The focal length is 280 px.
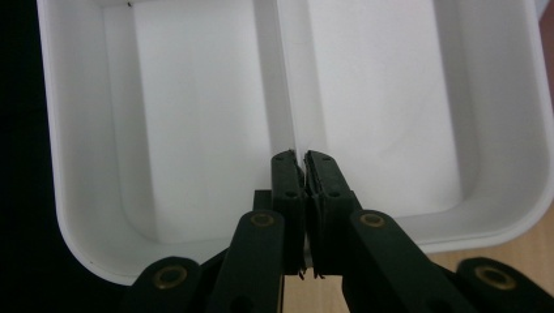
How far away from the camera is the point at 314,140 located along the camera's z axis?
17.4cm

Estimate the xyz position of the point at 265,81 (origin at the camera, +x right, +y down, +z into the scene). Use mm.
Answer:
(-6, -47, 176)

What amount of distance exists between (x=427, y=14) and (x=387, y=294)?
0.183m

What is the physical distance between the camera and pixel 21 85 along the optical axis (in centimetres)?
25.3

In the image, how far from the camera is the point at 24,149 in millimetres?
249

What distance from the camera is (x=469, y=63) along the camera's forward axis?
170mm

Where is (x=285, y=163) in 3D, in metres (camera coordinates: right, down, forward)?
(0.004, 0.002, 0.110)

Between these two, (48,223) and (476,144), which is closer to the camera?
(476,144)

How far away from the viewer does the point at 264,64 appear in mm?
177

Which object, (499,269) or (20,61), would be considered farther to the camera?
(20,61)

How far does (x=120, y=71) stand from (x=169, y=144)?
2.23 inches

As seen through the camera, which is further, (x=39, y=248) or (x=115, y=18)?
(x=39, y=248)

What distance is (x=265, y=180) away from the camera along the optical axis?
0.574 ft

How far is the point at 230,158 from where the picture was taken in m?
0.177

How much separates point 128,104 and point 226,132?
0.214ft

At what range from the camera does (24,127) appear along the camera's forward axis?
9.87 inches

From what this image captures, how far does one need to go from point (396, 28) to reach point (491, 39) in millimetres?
52

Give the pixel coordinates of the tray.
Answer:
(84, 257)
